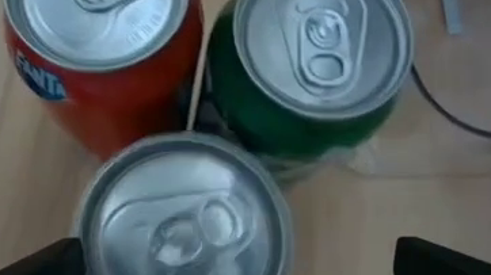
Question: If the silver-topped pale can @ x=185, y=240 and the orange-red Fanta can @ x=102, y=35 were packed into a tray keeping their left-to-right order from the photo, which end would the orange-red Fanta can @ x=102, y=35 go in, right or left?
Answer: left

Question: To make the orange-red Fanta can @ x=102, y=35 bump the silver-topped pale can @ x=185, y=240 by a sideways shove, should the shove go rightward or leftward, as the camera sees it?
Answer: rightward

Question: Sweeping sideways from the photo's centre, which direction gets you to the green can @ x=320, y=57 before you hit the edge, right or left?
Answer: right

